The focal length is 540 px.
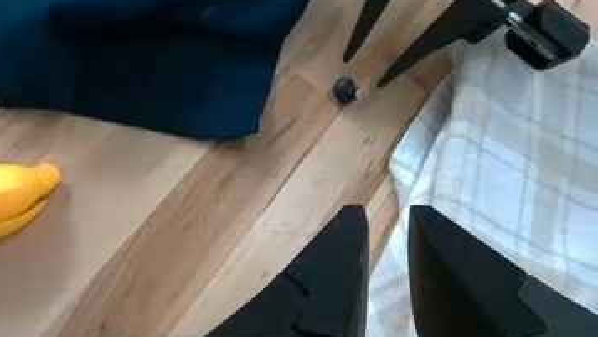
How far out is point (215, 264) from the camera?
10.77 inches

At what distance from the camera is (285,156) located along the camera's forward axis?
0.305 metres

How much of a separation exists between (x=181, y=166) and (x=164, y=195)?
0.056 ft

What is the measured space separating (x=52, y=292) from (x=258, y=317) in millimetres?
218

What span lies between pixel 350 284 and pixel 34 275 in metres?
0.221

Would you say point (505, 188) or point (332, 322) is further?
point (505, 188)

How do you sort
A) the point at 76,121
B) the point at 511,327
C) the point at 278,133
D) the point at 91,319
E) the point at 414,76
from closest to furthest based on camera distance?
the point at 511,327 → the point at 91,319 → the point at 76,121 → the point at 278,133 → the point at 414,76

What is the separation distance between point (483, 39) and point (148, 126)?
192 mm

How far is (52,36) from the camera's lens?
0.880ft

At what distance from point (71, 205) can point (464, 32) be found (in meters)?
0.226

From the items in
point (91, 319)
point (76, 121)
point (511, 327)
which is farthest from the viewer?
point (76, 121)

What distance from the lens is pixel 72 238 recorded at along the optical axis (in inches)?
10.33

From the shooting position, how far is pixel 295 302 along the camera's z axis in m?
0.068

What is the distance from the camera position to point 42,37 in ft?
0.872

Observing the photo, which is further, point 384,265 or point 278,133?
point 278,133

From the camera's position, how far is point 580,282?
0.304 m

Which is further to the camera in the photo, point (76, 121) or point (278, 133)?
point (278, 133)

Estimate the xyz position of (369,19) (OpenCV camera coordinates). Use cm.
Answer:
(4.1, -8.7, 31.1)

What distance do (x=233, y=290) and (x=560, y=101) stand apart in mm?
240

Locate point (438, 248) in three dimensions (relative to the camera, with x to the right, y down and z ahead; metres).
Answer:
(0.022, 0.012, 0.084)

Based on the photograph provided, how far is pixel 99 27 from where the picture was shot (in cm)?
27.9

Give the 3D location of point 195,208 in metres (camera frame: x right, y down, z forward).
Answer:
(-0.052, 0.020, 0.281)

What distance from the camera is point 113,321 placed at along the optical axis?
0.254 meters
